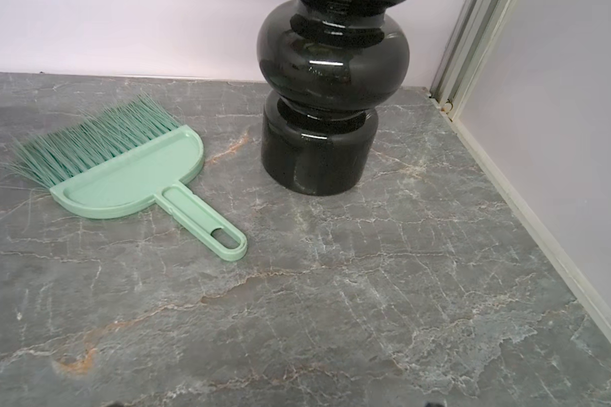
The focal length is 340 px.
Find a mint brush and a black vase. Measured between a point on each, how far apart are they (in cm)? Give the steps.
Mint brush: at (126, 181), depth ≈ 25.8 cm
Black vase: at (330, 72), depth ≈ 20.6 cm
Offset in the image plane ≈ 15.6 cm
Depth offset = 25.8 - 20.6 = 5.2 cm
Total distance = √(offset in the image plane² + depth offset²) = √(15.6² + 5.2²) = 16.4 cm
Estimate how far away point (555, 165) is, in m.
0.286
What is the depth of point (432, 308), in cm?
21.1
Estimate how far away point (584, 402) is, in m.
0.179
